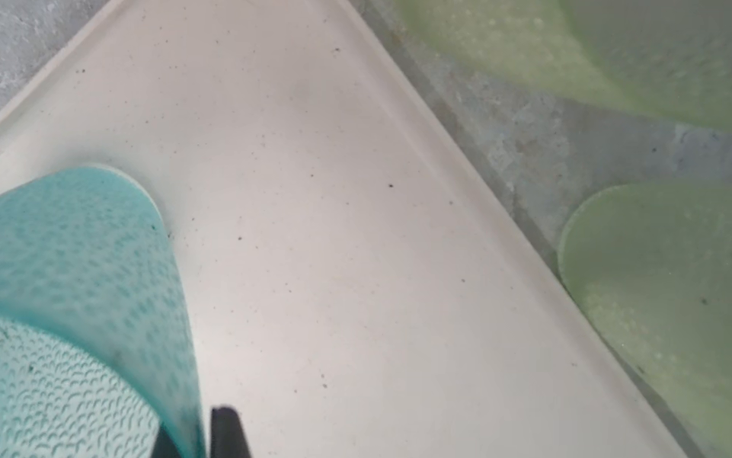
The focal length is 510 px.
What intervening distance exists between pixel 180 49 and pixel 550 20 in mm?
112

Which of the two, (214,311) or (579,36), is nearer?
(579,36)

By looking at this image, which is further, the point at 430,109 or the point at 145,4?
the point at 430,109

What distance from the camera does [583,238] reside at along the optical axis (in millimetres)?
218

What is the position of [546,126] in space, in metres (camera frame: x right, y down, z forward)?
(0.062, -0.037, 0.216)

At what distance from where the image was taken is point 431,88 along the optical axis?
7.78 inches

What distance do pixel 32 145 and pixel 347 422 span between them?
15.8 cm

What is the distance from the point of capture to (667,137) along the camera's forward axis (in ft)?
0.77

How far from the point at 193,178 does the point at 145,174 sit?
1.7 cm

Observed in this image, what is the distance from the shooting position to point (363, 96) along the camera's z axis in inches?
7.33

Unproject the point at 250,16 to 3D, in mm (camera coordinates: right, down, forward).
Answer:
(-38, -67, 164)

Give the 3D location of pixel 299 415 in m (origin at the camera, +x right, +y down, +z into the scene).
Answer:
(-0.028, 0.068, 0.217)

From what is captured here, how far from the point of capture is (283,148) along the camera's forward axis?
0.18 m

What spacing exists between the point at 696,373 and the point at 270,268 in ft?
0.39

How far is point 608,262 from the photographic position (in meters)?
0.20

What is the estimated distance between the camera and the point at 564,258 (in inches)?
8.96

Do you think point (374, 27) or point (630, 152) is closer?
point (374, 27)

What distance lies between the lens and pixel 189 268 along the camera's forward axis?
18.4cm

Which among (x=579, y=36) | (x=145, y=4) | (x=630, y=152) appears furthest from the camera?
(x=630, y=152)

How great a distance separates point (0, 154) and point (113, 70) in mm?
49

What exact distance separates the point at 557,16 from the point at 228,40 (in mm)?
105

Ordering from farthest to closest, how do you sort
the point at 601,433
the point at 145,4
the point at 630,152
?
the point at 601,433, the point at 630,152, the point at 145,4

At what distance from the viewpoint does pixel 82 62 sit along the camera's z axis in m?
0.15
